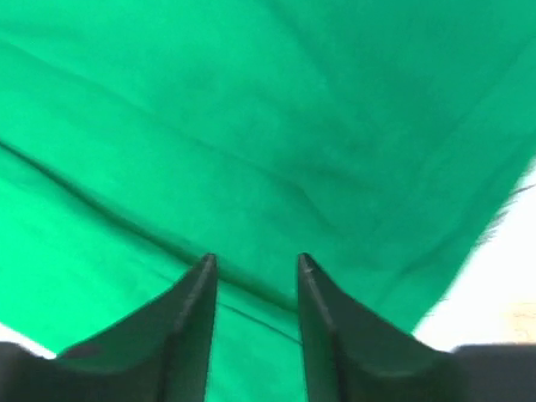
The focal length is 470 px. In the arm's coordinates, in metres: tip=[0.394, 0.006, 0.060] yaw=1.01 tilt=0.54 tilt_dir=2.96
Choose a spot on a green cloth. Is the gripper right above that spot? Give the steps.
Green cloth: pixel (122, 95)
Spot straight below the gripper: (280, 211)
Offset right in the picture: about -0.065 m
Offset up in the picture: about 0.044 m
Picture right, in the arm's axes = (cos(yaw), sin(yaw)) = (cos(1.01), sin(1.01)) = (0.532, 0.847)
Picture up, in the arm's axes = (-sin(yaw), cos(yaw)) = (-0.847, 0.532)
Move = offset right * picture right + offset up * picture up = -0.065 * (0.532, 0.847) + 0.044 * (-0.847, 0.532) = (-0.072, -0.032) m
Target = tip + move = (0.394, 0.006) + (-0.072, -0.032) = (0.322, -0.026) m
Distance to move = sqrt((-0.072)^2 + (-0.032)^2) = 0.079 m
Lined up (within 0.02 m)? 0.079 >= 0.02, so no
